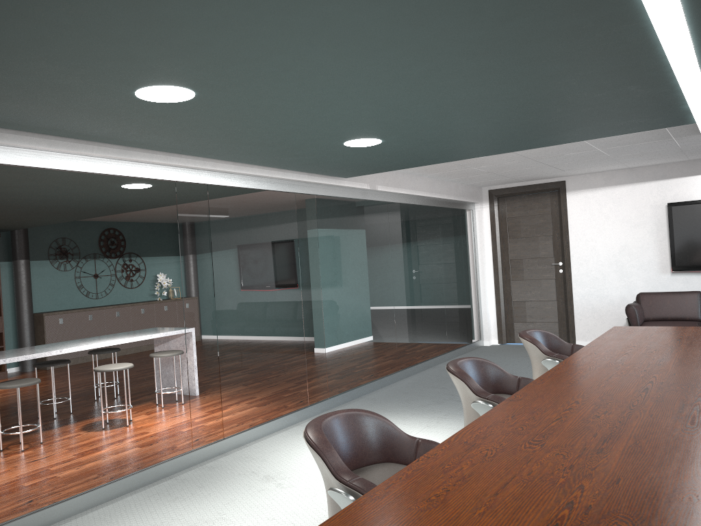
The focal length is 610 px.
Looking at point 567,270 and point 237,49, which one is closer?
point 237,49

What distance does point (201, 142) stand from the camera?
3.58m

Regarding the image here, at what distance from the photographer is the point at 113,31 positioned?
1895 millimetres

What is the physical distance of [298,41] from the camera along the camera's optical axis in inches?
81.8

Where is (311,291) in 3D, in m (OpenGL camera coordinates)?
(-0.33, -0.24, -5.19)

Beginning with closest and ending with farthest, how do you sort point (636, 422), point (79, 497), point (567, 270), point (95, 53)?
point (636, 422), point (95, 53), point (79, 497), point (567, 270)

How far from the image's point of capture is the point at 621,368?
2765 millimetres

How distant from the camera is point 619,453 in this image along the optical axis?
163cm

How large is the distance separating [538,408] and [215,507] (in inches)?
76.8

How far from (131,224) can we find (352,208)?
6170 millimetres

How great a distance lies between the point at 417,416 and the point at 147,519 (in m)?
2.35

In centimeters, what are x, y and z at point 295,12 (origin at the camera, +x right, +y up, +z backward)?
(-17, 76, -184)

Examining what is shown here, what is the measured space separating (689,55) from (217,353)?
10.7ft

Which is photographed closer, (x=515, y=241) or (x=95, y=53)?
(x=95, y=53)

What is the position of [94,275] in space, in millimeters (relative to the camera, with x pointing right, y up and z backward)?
(-4197, -207, -9937)

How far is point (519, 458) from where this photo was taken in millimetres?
1645

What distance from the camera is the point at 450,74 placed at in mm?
2565

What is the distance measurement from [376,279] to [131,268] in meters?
6.03

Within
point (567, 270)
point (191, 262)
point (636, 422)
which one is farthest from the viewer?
point (567, 270)

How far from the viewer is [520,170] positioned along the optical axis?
693 centimetres

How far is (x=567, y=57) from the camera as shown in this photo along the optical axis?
2448mm

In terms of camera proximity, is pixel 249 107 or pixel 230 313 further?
pixel 230 313

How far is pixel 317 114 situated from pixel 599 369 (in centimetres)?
183
